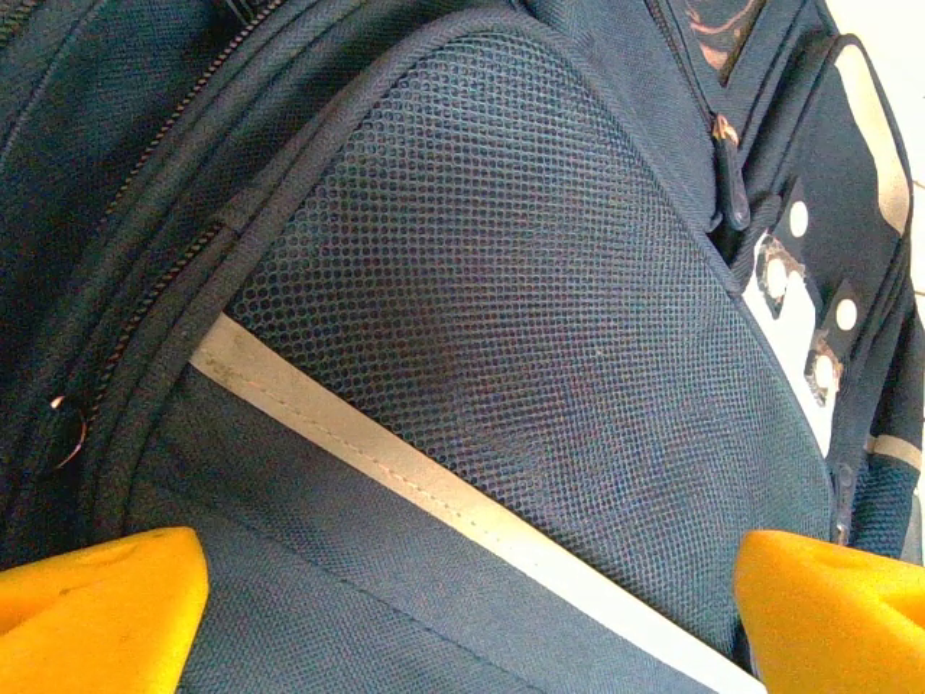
Distance from the claw tips to the zipper at column 733, row 198 is estimated at 15.6 centimetres.
Distance from the fingertips to the backpack at column 477, row 310: 5.4 centimetres.
